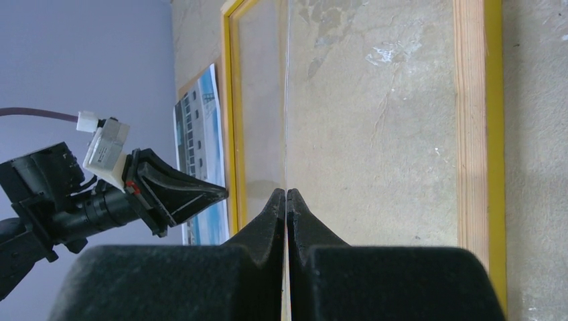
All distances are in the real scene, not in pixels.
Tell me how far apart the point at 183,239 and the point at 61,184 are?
0.413 metres

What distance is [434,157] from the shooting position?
7.19 inches

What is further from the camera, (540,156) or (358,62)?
(358,62)

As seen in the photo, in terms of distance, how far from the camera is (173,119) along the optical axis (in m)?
0.759

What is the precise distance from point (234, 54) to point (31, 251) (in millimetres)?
341

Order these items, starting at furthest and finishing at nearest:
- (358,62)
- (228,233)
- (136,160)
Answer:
(228,233) > (136,160) > (358,62)

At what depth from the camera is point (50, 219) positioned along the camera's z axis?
33.2 centimetres

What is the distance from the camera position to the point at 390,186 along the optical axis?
211 mm

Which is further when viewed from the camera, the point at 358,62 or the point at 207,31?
the point at 207,31

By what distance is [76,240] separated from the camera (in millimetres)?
350

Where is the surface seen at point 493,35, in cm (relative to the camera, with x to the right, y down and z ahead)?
(10.7, -6.8, 15.1)

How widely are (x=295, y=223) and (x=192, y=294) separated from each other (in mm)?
67

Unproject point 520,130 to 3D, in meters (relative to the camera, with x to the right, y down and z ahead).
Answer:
(0.116, -0.018, 0.145)

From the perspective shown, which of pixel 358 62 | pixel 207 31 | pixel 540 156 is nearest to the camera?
pixel 540 156

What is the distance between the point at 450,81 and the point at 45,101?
76.6 centimetres

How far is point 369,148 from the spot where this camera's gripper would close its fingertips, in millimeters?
103

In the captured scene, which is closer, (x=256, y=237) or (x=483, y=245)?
(x=256, y=237)

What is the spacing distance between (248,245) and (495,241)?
0.471ft

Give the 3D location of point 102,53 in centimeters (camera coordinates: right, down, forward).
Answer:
(-44.0, -26.5, 67.8)

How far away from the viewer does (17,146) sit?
0.588 m

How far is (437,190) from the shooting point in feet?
0.599

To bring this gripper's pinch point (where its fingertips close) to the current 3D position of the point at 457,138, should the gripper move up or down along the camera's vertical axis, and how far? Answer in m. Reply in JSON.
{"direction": "up", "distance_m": 0.031}

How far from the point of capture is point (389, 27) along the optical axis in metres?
0.205

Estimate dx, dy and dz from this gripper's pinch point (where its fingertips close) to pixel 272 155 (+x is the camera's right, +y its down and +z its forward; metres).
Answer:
(-0.019, -0.027, 0.196)

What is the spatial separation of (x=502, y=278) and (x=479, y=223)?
0.030 metres

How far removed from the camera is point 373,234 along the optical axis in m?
0.226

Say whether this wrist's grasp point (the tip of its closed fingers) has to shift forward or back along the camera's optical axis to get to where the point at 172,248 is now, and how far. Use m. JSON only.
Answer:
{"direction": "back", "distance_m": 0.116}
